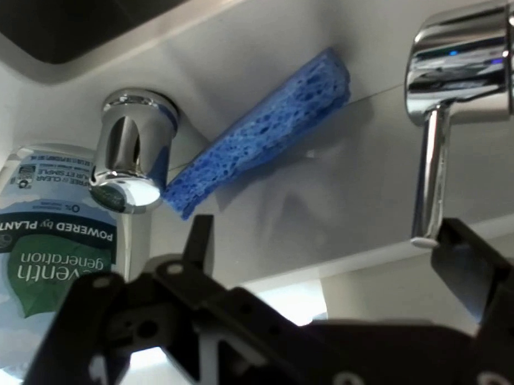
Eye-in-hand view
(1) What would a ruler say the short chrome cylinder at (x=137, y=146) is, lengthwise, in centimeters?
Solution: 7.3 cm
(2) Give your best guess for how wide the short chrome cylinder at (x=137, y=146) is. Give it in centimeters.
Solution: 4.0 cm
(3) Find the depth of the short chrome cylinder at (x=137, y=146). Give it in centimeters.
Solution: 22.2 cm
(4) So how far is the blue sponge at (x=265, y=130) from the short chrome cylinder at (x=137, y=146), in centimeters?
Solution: 7.8 cm
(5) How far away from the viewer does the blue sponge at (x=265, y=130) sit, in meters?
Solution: 0.185 m
